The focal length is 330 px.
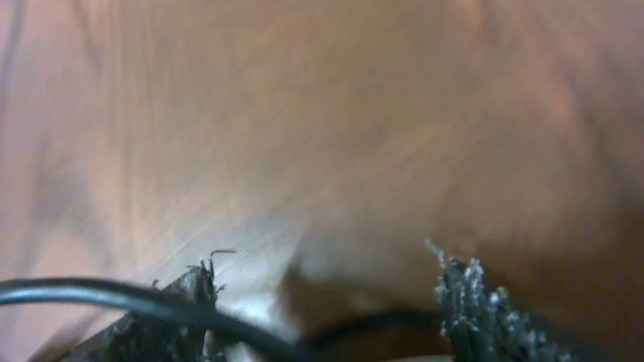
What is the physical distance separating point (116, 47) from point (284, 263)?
0.537 feet

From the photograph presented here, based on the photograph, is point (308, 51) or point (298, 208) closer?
point (298, 208)

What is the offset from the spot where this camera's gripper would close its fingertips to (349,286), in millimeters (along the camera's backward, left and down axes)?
(-23, -11, 4)

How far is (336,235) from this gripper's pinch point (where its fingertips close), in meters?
0.034

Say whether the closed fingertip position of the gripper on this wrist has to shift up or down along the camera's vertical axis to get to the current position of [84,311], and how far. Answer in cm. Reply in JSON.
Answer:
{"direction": "down", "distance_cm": 2.1}

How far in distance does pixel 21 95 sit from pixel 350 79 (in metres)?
0.198

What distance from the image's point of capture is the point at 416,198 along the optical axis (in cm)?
12.3

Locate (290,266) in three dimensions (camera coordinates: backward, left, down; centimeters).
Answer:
(-12.5, 1.1, 3.3)

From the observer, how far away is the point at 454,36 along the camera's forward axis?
14.2 centimetres

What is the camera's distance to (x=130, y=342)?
0.060 metres

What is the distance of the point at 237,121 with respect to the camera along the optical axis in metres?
0.152

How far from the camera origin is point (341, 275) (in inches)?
4.72

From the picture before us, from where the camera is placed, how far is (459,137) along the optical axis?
0.127 meters

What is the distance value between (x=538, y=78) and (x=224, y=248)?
0.142 metres

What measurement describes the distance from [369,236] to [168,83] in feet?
0.427

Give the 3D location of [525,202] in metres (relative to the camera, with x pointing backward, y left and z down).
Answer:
(-0.114, -0.073, 0.008)

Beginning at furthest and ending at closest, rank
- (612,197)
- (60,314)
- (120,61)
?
1. (120,61)
2. (60,314)
3. (612,197)

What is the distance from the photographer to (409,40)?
5.76 inches

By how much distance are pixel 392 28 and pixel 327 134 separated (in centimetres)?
6.0

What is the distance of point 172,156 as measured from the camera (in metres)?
0.154

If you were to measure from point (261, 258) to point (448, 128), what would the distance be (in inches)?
3.55

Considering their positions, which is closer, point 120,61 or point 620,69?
point 620,69

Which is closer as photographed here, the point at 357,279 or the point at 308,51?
the point at 357,279

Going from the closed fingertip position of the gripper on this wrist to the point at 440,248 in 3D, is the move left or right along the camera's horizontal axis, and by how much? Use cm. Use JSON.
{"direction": "right", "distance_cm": 4.3}

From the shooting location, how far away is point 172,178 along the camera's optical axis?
15.0 cm

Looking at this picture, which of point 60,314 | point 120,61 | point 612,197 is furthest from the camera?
point 120,61

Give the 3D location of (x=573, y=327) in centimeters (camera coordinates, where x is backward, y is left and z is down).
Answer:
(-10.0, -7.9, 4.6)
